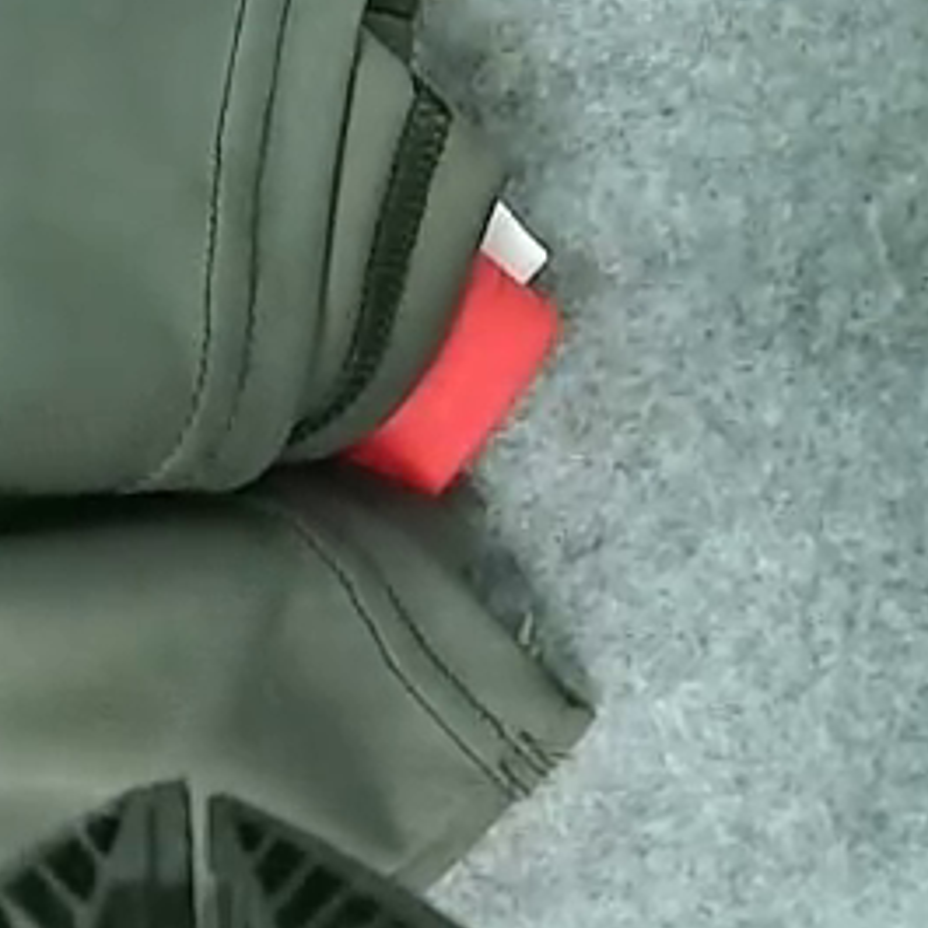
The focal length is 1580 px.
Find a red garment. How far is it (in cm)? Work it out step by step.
Location: (456, 386)
Endpoints: (401, 484), (541, 249)
Size in the image = √((541 - 401)² + (484 - 249)²) = 274 px
Actual size ≈ 4.6 cm
Depth = focal length × actual size / size in the image = 1580 × 4.6 / 274 = 26.5 cm
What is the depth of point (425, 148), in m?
0.23
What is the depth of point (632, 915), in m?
0.27
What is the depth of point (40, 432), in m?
0.20
